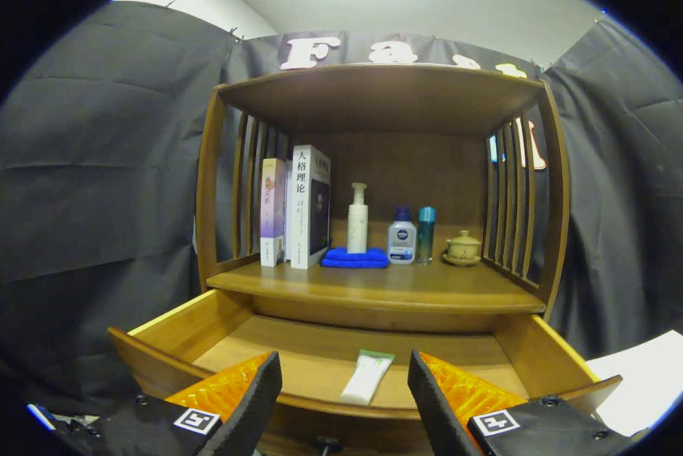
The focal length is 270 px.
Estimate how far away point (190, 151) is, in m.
0.772
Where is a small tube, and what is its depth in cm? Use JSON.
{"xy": [373, 361], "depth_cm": 33.9}
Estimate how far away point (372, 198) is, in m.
0.635
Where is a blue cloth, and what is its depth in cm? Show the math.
Position in the image: (373, 260)
Endpoints: (323, 258), (387, 258)
Apparent size = 387 − 323 = 64 px
Actual size ≈ 12.2 cm
Depth = focal length × actual size / apparent size = 270 × 12.2 / 64 = 51.5 cm
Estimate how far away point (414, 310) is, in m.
0.312
